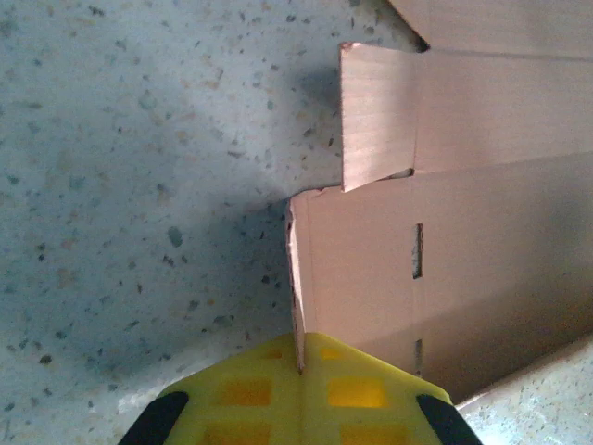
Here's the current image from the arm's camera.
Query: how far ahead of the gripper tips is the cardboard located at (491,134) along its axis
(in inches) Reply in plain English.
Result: Only counting the approach direction, the cardboard located at (491,134) is forward of the fingertip plane by 2.8 inches.
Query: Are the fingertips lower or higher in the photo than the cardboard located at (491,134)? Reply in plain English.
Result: The fingertips are lower in the photo.
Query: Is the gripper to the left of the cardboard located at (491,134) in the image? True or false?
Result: True.
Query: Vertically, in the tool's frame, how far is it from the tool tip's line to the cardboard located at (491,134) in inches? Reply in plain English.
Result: Aligning the fingers with the cardboard located at (491,134), as seen in the wrist camera, takes a vertical move of 1.6 inches up.
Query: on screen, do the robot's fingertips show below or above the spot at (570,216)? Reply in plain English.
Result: In the image, the robot's fingertips are below the spot at (570,216).
